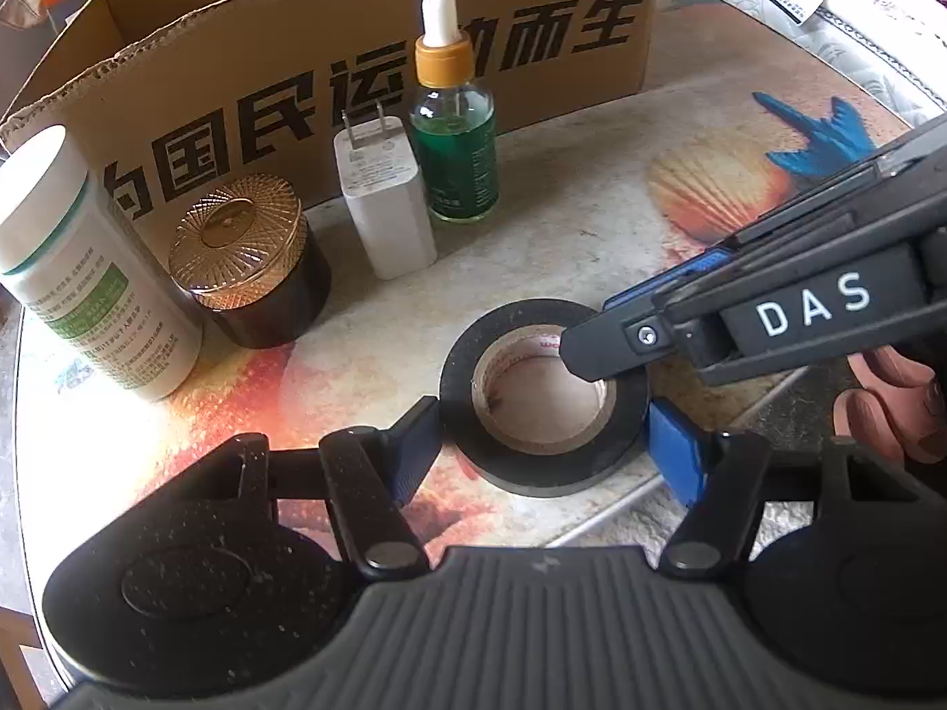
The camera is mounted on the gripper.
**Sweeping your eyes across this photo in one direction, from which side, left or right, should you start so that the gold-lidded jar is seen before the green bottle at 454,111?**
left

**Tap the green bottle at 454,111 on its side farthest from the gold-lidded jar. Does it scoot right or left as the camera sees it?**
left

